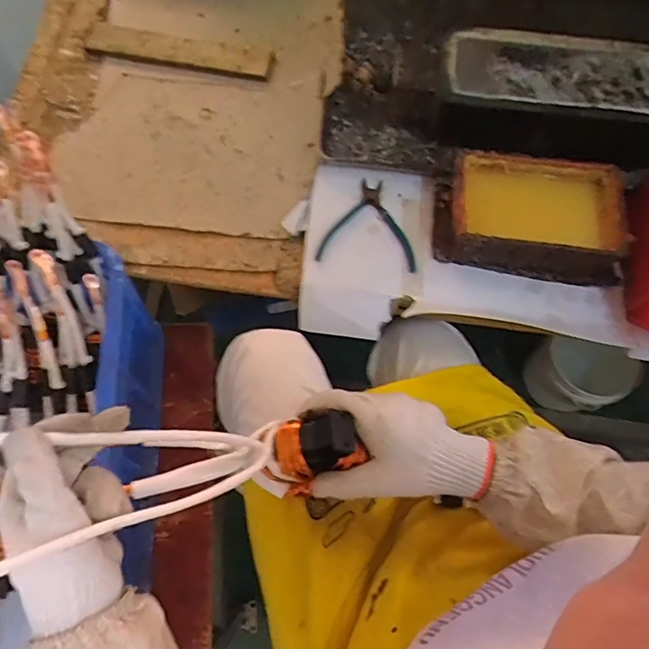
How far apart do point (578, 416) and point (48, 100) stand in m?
1.322

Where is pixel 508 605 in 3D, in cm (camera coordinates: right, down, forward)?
(11.0, 16.9, 29.5)

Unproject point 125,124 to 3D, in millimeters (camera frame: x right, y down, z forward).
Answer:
(-306, -307, 756)

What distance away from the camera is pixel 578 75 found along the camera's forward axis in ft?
2.191

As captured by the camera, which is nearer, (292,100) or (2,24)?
(292,100)

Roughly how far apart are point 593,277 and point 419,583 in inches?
16.87

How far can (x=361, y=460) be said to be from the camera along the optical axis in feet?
1.334

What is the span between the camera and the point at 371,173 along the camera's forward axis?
0.688 meters

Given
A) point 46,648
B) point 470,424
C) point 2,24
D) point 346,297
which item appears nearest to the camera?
point 46,648

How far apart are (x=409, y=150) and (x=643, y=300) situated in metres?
0.356

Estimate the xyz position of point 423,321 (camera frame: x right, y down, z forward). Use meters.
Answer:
(0.130, -0.003, 0.655)

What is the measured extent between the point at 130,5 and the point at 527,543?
3.248 ft

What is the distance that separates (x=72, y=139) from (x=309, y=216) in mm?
390

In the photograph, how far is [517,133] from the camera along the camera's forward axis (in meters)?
0.680

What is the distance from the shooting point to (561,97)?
652mm

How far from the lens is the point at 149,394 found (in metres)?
0.624

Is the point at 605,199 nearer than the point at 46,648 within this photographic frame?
No

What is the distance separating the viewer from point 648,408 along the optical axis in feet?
3.988

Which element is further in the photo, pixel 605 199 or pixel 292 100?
pixel 292 100

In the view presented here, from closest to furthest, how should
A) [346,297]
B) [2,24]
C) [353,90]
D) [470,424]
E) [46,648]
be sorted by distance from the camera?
1. [46,648]
2. [470,424]
3. [346,297]
4. [353,90]
5. [2,24]

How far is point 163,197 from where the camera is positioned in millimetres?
704

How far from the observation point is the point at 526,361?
49.62 inches

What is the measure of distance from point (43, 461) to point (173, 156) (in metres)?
0.553
